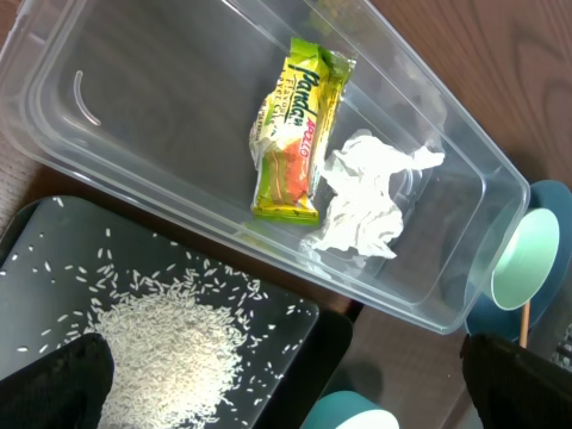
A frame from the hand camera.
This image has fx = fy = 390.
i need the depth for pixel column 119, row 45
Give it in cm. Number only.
22.8
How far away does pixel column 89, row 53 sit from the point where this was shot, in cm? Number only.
22.2
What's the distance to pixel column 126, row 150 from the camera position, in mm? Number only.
245
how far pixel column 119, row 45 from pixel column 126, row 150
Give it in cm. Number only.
6.2
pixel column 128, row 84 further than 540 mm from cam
no
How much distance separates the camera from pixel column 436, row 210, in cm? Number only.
35.7
